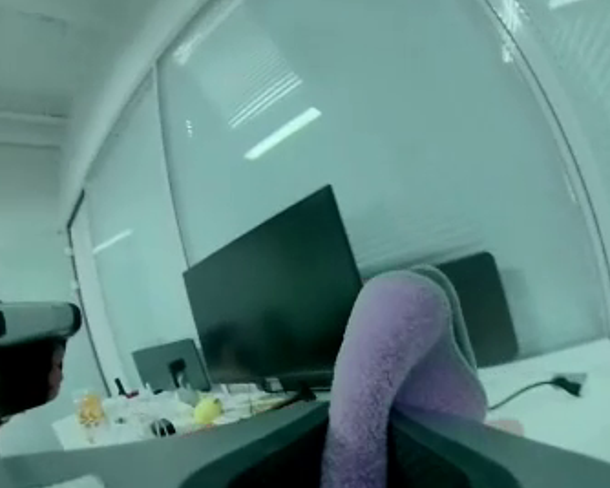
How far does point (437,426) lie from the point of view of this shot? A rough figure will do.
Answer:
7 cm
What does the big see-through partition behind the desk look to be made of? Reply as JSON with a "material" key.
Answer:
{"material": "glass"}
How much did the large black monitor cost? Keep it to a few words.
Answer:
Can't tell from the photo.
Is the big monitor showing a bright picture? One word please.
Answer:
No
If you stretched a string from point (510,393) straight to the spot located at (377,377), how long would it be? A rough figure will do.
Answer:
49 cm
